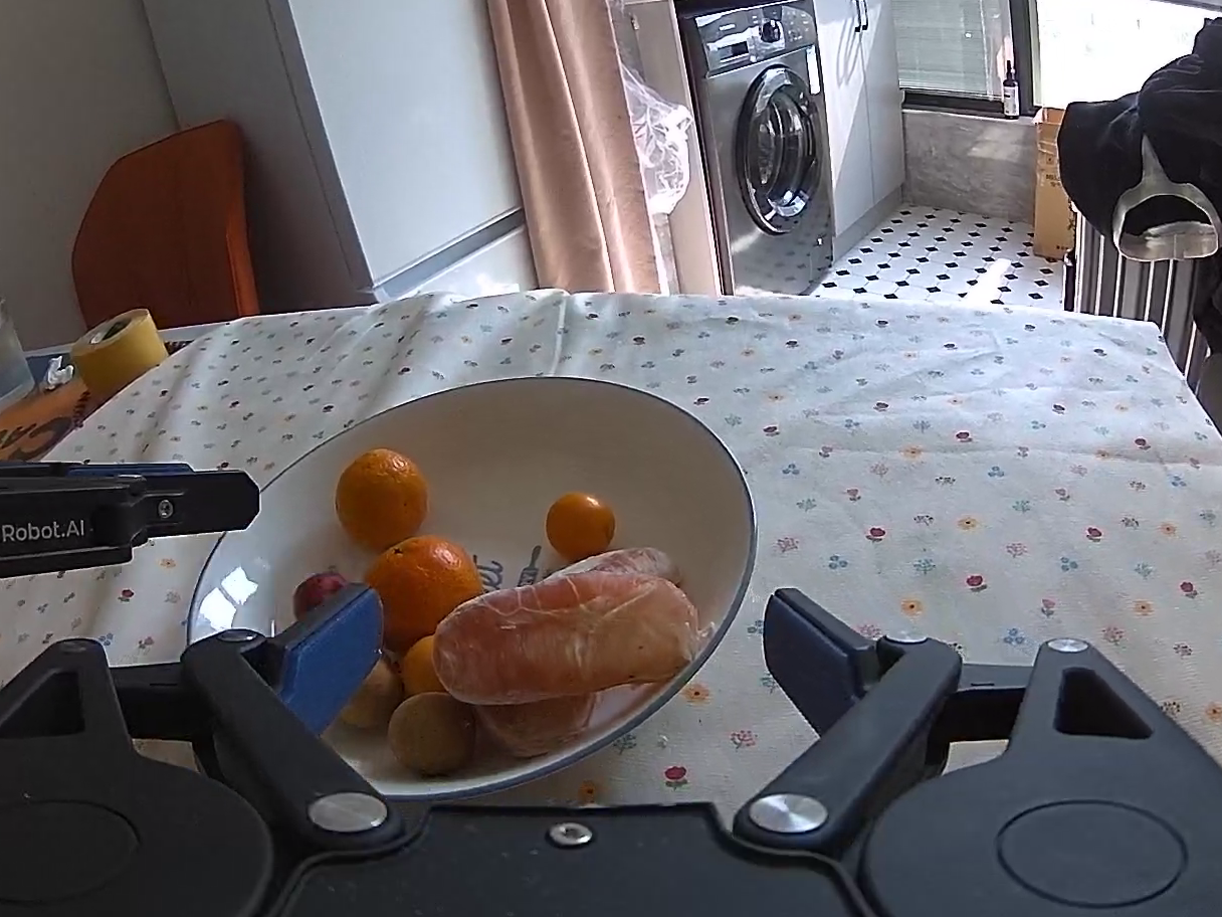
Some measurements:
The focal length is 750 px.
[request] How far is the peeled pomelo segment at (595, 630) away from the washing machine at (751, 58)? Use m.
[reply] about 1.714 metres
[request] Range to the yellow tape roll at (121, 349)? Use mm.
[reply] about 529 millimetres
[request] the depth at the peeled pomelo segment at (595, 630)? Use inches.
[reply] about 7.8 inches
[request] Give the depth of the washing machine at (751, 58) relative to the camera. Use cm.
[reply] about 159.3 centimetres
